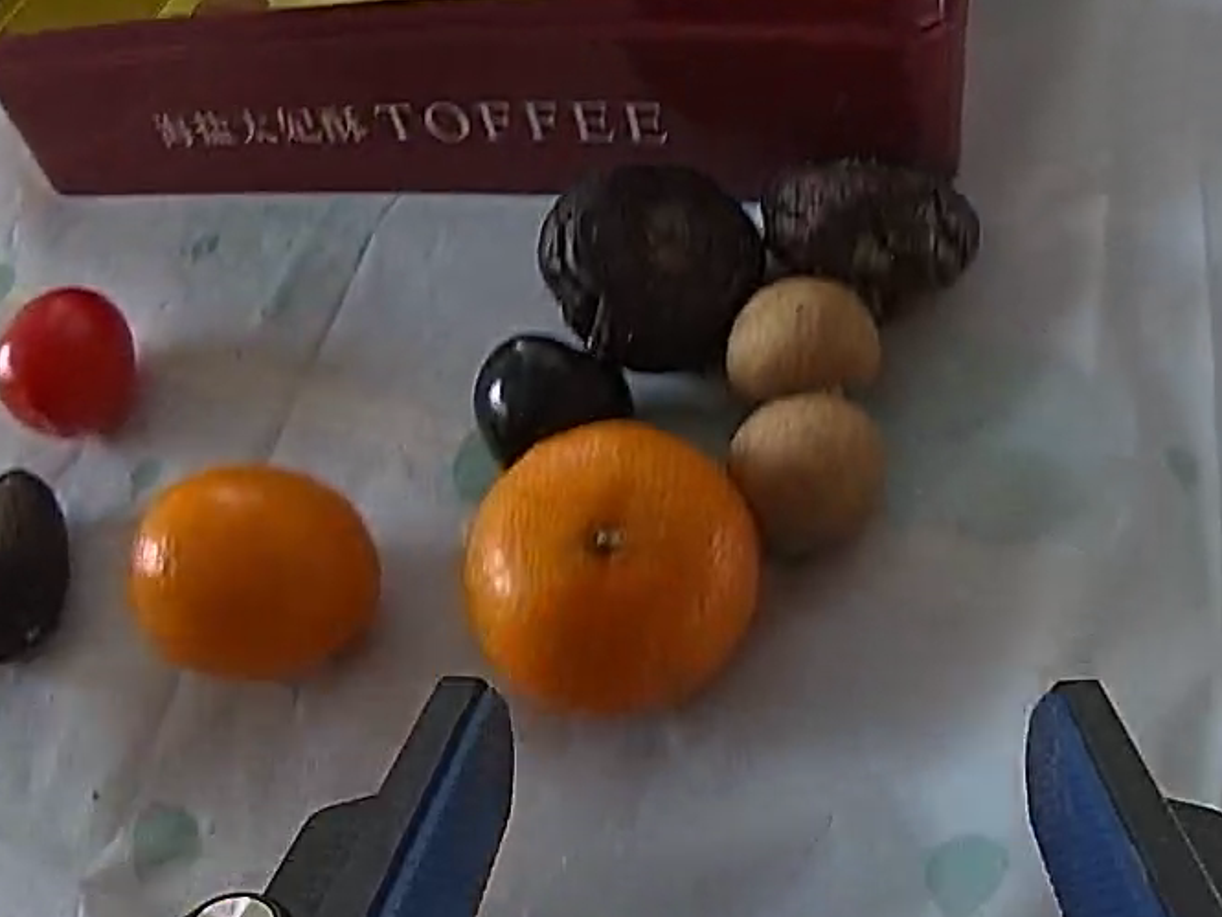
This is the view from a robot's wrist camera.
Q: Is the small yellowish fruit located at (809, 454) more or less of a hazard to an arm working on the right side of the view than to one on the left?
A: More
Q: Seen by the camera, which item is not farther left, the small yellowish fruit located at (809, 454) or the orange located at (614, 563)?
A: The small yellowish fruit
